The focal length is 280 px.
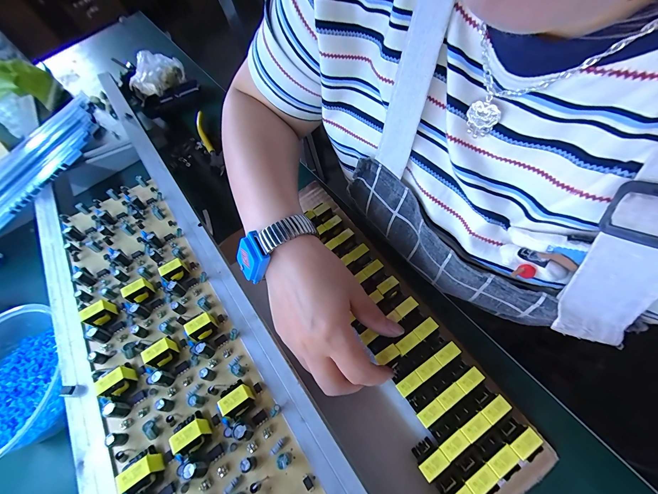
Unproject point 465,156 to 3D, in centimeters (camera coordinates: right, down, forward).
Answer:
(9.0, -6.0, 18.4)

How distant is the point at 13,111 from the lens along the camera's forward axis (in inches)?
22.65

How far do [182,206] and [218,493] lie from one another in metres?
0.265

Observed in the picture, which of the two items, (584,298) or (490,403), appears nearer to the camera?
(584,298)

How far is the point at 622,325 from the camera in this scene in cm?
15.2

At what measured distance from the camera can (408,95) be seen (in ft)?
0.623

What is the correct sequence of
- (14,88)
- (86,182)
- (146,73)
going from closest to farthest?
1. (86,182)
2. (146,73)
3. (14,88)

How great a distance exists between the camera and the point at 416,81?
0.594ft

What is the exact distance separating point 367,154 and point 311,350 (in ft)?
0.559

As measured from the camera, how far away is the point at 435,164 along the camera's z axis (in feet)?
0.687

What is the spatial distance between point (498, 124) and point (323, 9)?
5.48 inches

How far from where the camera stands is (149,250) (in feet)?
0.946

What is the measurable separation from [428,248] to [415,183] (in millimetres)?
54

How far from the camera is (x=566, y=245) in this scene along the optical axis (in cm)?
15.7

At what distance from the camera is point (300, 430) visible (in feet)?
0.641

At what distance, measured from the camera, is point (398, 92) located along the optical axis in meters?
0.197

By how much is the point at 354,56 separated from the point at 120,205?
31.0 cm

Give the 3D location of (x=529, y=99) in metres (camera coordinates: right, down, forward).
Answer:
(0.106, -0.078, 0.148)

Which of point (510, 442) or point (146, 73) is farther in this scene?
point (146, 73)

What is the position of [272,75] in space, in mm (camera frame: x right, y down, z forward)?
(-52, -158, 257)

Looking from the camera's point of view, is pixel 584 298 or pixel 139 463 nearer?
pixel 584 298

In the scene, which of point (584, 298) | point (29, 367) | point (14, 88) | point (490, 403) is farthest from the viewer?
point (14, 88)
